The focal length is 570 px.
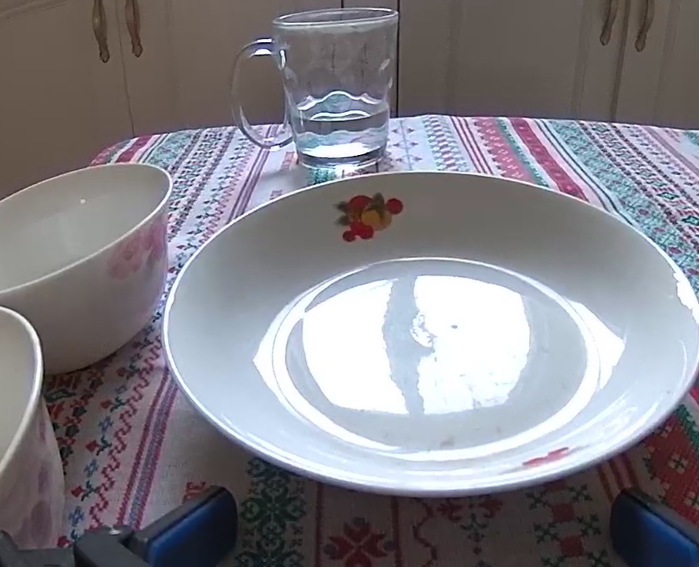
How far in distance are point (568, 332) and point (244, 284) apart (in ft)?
0.409

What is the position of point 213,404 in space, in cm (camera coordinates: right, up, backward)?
(-3.7, -3.1, -14.7)

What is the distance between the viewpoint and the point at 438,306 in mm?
228

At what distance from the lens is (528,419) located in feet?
0.559

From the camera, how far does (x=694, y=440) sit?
15.6 centimetres

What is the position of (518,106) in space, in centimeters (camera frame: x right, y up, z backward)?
(27.7, 30.8, -91.3)

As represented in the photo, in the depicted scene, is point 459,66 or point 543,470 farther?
point 459,66

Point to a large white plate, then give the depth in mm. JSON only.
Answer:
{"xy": [431, 334], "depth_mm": 212}

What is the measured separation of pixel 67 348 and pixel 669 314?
0.211 meters

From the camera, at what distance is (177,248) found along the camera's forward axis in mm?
287

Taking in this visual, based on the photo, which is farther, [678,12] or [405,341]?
[678,12]

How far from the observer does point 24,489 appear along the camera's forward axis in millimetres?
112

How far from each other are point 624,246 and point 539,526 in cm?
12.2

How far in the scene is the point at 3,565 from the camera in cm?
7.3

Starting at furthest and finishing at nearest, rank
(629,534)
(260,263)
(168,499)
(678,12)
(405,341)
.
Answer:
(678,12), (260,263), (405,341), (168,499), (629,534)

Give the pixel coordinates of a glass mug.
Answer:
(339,89)

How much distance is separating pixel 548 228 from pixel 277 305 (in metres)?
0.119

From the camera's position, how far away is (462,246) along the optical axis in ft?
0.829

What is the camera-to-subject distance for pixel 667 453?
15.3cm
